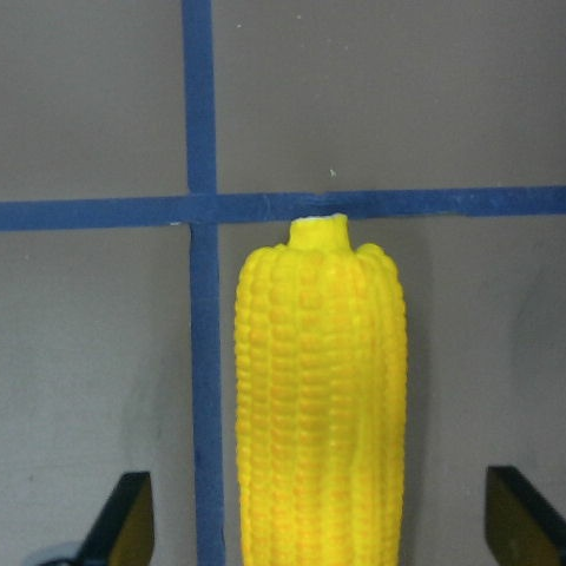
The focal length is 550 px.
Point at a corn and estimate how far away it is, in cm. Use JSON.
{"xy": [321, 311], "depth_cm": 14.8}
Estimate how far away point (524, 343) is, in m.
0.190
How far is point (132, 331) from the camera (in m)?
0.189
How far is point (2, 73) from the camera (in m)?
0.184
